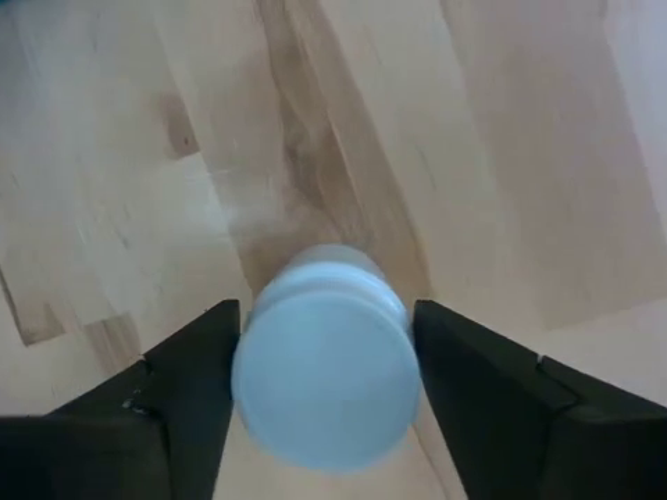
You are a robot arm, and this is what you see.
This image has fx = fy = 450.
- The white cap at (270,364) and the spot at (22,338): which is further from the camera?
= spot at (22,338)
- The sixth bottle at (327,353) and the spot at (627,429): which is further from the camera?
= sixth bottle at (327,353)
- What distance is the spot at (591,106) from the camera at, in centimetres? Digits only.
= 14.7
